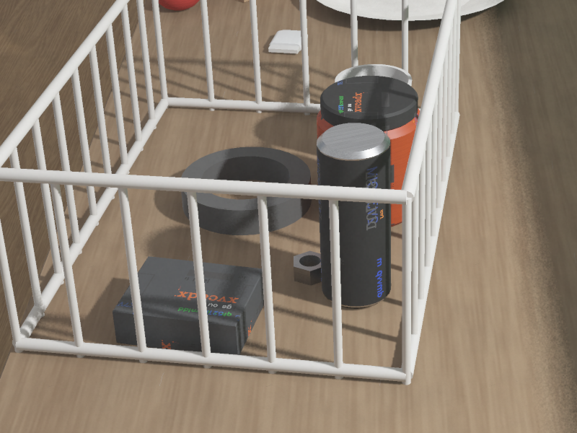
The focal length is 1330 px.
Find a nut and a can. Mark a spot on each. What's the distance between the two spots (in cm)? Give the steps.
Nut: at (307, 268), depth ≈ 103.3 cm
Can: at (358, 221), depth ≈ 96.3 cm
Difference in the image plane ≈ 5.1 cm
Depth difference = 103.3 - 96.3 = 7.0 cm
Distance = √(difference in the image plane² + depth difference²) = √(5.1² + 7.0²) = 8.7 cm
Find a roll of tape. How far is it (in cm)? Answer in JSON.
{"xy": [247, 169], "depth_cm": 118.0}
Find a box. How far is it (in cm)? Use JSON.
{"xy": [179, 306], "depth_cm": 96.8}
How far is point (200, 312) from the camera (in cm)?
92.7
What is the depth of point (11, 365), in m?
0.964
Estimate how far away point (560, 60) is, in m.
1.376
